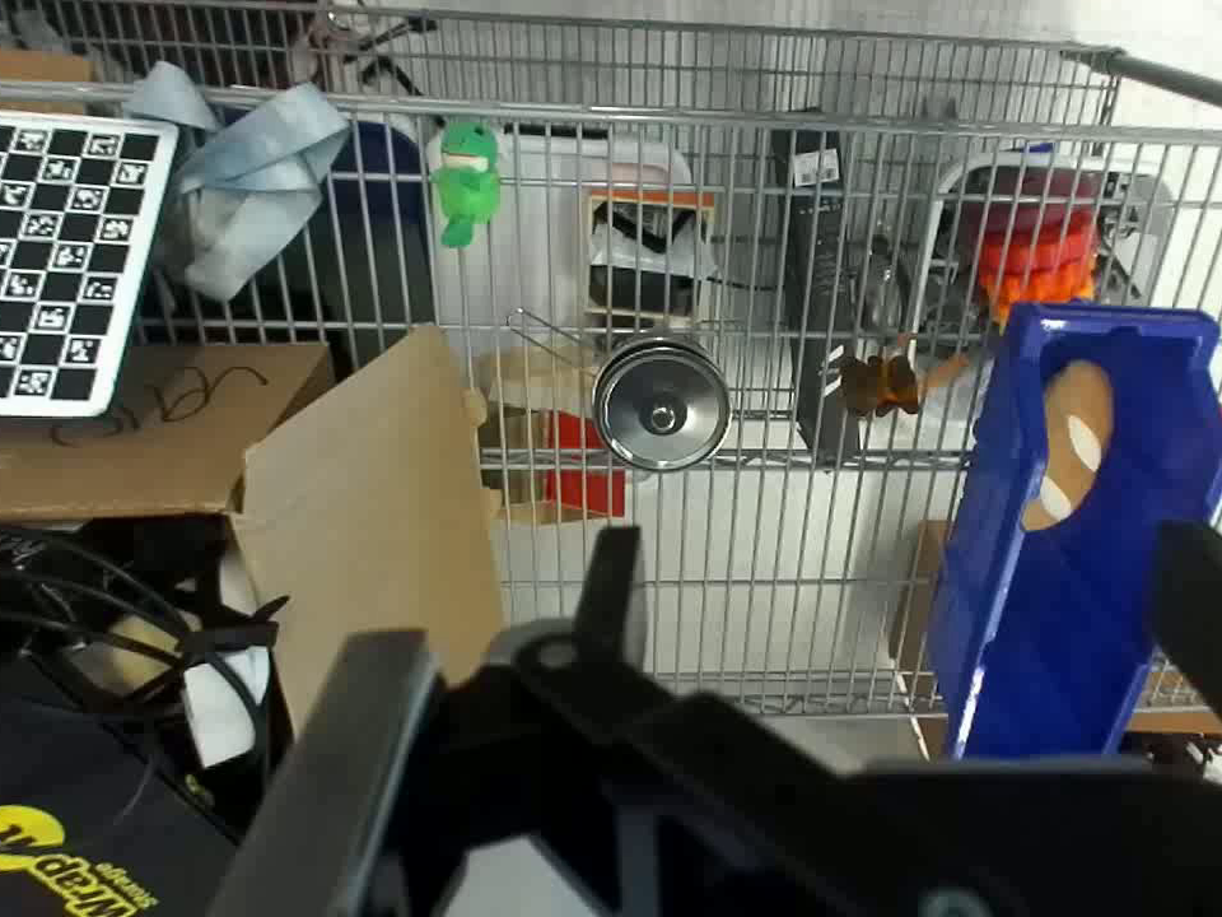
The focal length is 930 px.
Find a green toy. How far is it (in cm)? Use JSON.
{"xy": [467, 185], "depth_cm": 58.2}
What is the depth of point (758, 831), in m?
0.08
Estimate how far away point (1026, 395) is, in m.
0.61
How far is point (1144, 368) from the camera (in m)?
0.65
